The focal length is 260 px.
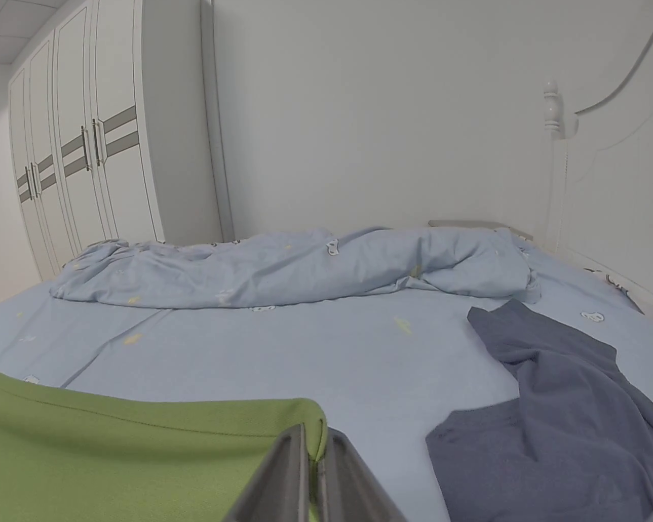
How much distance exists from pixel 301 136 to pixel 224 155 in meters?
0.457

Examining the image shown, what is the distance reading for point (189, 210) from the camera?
4.072 feet

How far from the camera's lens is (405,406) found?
226mm

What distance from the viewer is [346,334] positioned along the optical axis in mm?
358

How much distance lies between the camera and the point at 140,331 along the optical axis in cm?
37.4

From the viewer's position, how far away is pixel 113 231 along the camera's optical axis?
110.5 cm

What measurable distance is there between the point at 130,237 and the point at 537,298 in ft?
5.018

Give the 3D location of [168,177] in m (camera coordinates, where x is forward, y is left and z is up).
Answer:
(1.081, 0.720, 0.403)

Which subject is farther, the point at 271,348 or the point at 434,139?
the point at 434,139

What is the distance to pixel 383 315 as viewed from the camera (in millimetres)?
410

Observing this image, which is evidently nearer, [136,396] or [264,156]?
[136,396]

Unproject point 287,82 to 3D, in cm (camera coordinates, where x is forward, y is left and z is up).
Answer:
(126.5, 18.9, 95.5)

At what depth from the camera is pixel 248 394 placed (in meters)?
0.249

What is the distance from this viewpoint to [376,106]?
124.3 cm

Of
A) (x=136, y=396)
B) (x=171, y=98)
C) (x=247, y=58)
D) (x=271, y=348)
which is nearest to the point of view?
(x=136, y=396)

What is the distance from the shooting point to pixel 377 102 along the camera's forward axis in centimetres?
123.6

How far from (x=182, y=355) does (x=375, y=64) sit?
149.2 cm

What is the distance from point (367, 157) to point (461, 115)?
538 millimetres

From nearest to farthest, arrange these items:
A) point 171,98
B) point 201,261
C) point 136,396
1. point 136,396
2. point 201,261
3. point 171,98

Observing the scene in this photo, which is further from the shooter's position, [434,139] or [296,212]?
[296,212]

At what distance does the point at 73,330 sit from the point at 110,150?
1.034m

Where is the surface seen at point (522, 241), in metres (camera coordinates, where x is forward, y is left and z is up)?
(0.722, -0.612, 0.077)

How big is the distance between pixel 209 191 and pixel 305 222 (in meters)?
0.583
